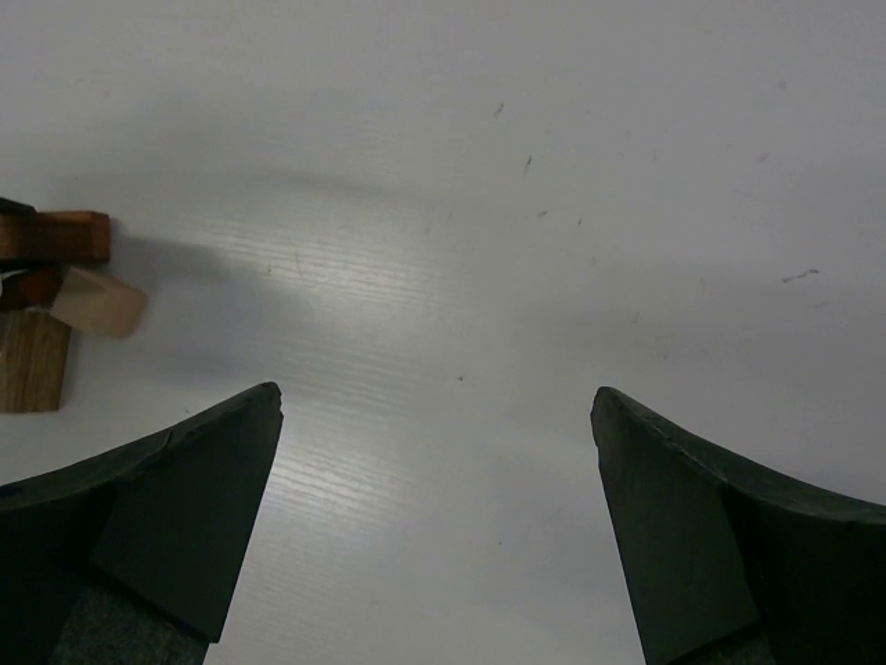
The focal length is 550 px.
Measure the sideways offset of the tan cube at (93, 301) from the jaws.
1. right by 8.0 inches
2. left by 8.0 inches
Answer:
2
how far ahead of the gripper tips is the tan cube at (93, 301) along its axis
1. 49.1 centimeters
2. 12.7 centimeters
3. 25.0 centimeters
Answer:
2
